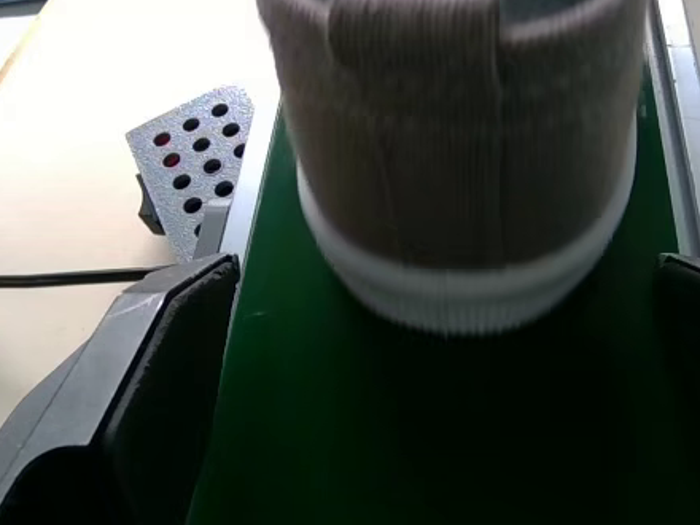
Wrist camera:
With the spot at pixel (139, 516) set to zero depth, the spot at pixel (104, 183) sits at 0.15 meters.
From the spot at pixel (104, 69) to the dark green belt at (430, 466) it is 0.22 meters.
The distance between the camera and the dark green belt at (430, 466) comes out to 0.09 meters.
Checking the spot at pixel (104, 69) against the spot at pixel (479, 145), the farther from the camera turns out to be the spot at pixel (104, 69).
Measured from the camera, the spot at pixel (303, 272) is 0.11 meters away.
